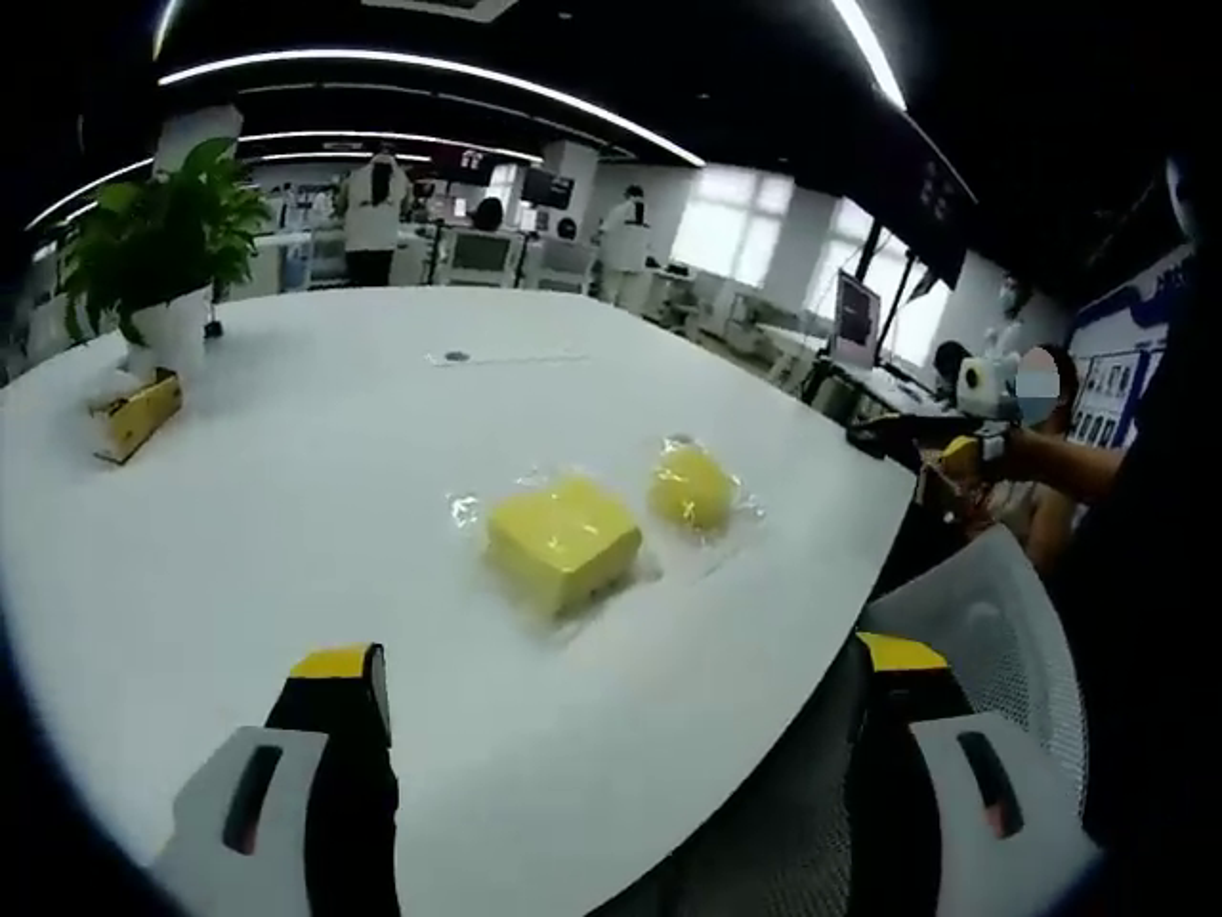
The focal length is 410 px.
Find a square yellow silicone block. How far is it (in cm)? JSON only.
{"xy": [562, 539], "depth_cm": 24.9}
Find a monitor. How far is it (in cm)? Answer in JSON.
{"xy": [545, 190], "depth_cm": 313.6}
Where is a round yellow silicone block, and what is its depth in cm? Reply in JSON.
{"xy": [694, 491], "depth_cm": 34.5}
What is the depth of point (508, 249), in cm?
233.3
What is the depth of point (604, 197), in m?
5.783
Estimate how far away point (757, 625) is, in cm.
27.5
